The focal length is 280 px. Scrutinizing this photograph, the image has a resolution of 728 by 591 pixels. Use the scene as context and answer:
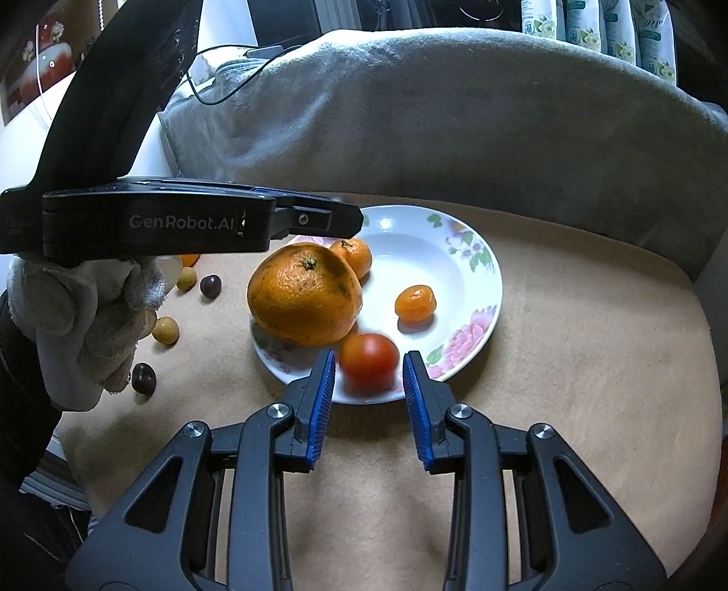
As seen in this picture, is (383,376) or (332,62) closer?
(383,376)

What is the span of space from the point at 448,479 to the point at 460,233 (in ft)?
0.57

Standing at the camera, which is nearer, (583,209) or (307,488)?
(307,488)

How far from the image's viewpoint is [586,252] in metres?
0.19

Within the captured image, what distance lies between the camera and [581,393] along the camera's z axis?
0.423 feet

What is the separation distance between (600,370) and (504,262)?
4.63 inches

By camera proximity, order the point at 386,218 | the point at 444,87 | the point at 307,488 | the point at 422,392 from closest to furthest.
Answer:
the point at 422,392 → the point at 307,488 → the point at 444,87 → the point at 386,218

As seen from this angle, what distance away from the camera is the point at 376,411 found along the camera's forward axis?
0.15 m

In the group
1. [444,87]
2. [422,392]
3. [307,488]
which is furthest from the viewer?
[444,87]

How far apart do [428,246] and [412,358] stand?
0.432ft

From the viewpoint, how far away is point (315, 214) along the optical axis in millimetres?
121

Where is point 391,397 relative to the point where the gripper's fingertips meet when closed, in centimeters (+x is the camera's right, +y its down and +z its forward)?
(1.2, 1.8, 0.2)

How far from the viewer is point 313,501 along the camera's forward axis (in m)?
0.12

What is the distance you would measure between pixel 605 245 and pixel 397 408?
0.784 feet

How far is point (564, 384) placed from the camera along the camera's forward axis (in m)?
0.14

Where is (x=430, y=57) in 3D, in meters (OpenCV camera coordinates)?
(0.052, -0.184, 0.163)

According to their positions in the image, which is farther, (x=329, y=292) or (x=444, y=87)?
(x=444, y=87)

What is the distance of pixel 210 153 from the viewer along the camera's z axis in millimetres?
357

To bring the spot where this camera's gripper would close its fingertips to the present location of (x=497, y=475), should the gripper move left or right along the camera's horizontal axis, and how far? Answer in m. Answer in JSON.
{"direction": "right", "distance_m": 0.030}

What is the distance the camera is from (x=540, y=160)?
0.613ft

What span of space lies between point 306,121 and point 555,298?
0.28 metres

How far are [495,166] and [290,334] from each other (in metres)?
0.21

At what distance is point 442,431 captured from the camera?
0.235 ft

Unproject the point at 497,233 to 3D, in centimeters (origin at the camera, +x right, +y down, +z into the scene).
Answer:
(11.7, -4.8, 22.8)

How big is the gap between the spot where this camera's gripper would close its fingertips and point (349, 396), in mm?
24

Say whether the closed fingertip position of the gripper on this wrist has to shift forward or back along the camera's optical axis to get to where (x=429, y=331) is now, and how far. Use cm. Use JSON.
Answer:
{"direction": "forward", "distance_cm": 4.8}

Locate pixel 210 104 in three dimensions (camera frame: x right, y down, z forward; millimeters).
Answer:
(-189, -222, 247)
